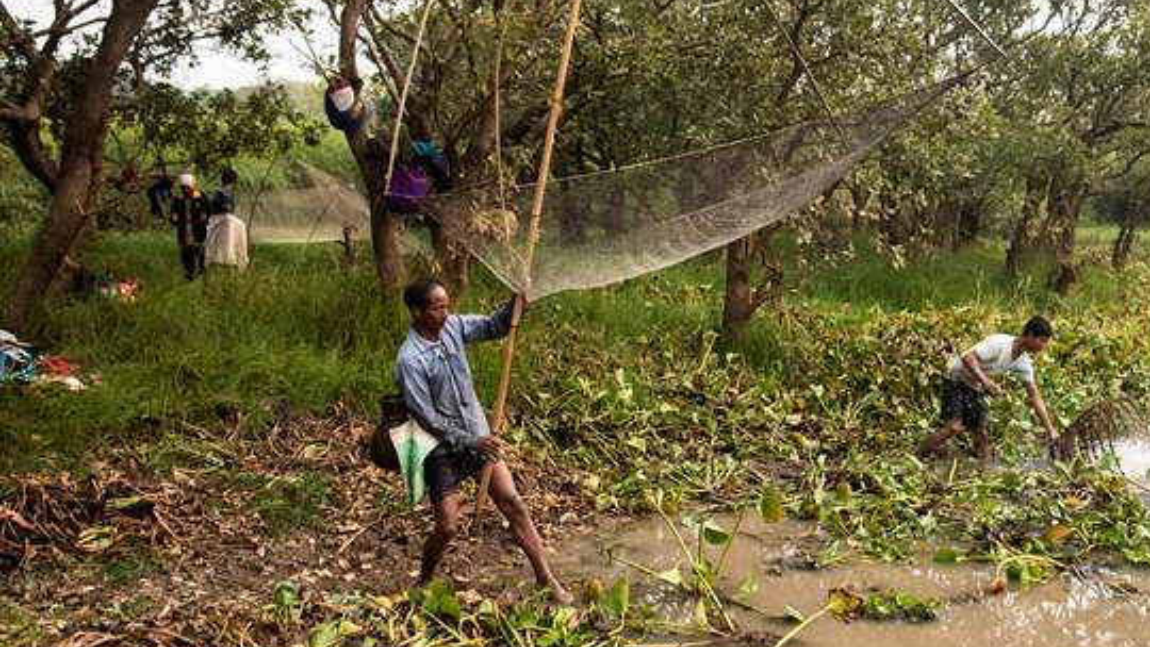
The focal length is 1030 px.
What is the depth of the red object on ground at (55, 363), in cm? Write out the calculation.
Opposite edges: (36, 365), (78, 365)
True size ≈ 21.6 cm
Size in pixels = 78 − 36 = 42 px
Distance = focal length × true size / size in pixels = 1030 × 21.6 / 42 = 529.7 cm
